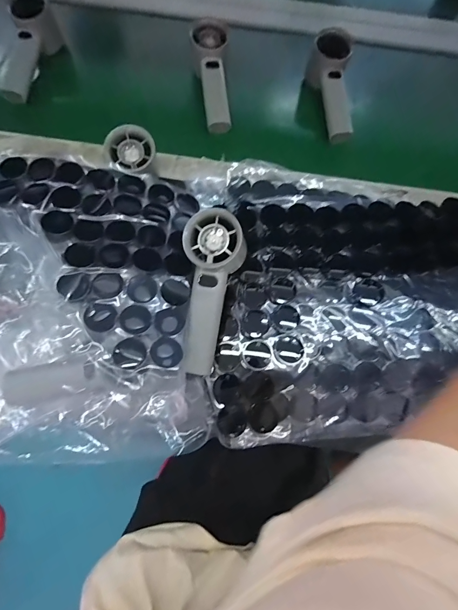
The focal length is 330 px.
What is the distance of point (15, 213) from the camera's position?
0.330 m

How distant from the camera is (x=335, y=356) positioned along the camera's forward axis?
1.125 ft

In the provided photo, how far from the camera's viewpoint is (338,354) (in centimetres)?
34.3

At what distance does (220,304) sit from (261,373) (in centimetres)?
8.6

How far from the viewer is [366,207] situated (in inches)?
15.06

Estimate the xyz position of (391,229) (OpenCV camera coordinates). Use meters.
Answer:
(0.188, -0.088, 0.376)

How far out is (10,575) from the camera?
88.4 cm

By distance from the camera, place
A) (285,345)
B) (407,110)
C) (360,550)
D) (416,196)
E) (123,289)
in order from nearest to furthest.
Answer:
(360,550)
(123,289)
(285,345)
(416,196)
(407,110)

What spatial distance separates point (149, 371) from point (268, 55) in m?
0.538

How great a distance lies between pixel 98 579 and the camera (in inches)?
13.63

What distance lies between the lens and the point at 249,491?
1.506 ft

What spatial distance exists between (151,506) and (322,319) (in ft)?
1.129

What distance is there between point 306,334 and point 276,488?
0.249 m

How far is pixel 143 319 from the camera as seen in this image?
307mm

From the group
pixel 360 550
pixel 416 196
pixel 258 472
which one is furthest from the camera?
pixel 258 472

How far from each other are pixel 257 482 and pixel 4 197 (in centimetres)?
47.2

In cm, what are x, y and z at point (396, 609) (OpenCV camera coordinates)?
(4.5, 8.2, 8.8)

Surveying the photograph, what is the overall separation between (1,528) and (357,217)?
3.845 ft

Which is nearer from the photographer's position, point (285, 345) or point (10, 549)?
point (285, 345)

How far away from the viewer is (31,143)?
0.438 m

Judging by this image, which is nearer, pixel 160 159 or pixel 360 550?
pixel 360 550

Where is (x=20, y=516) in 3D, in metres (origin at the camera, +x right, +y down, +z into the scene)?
(-0.603, 0.612, 0.941)

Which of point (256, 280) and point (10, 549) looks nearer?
point (256, 280)
